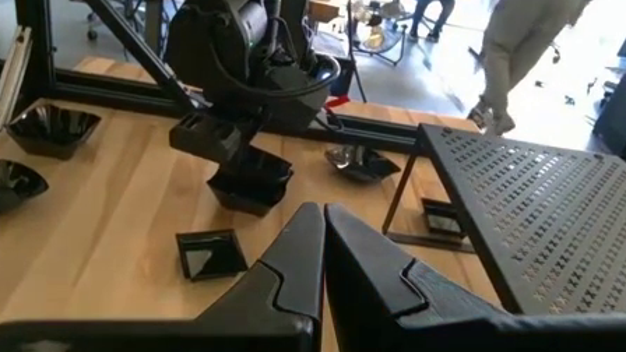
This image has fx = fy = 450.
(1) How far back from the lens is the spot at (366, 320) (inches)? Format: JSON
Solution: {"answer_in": 2.9}
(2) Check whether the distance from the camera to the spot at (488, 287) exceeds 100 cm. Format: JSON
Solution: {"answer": false}
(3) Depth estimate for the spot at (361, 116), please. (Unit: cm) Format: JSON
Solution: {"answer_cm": 79.3}
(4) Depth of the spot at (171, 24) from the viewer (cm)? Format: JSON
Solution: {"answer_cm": 30.9}
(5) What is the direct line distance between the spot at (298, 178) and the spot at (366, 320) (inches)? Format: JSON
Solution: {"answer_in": 21.8}
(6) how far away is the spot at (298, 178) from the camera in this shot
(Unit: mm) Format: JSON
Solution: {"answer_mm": 626}
